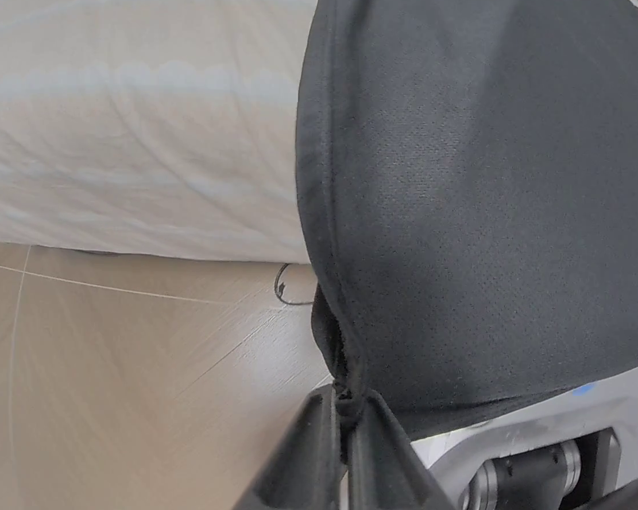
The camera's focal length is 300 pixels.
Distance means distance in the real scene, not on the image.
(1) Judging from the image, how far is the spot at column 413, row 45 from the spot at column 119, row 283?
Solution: About 23.4 in.
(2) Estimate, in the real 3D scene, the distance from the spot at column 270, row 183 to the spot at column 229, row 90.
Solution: About 2.4 in.
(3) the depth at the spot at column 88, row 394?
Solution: About 17.9 in.
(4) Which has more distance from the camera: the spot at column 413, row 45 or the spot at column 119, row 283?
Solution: The spot at column 119, row 283.
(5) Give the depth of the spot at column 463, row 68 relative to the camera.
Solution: About 5.1 in.
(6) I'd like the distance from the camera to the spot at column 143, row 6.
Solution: About 5.6 in.
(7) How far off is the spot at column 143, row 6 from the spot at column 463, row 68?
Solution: About 8.1 in.
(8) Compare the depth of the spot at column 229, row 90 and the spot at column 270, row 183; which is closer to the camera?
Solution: The spot at column 229, row 90.
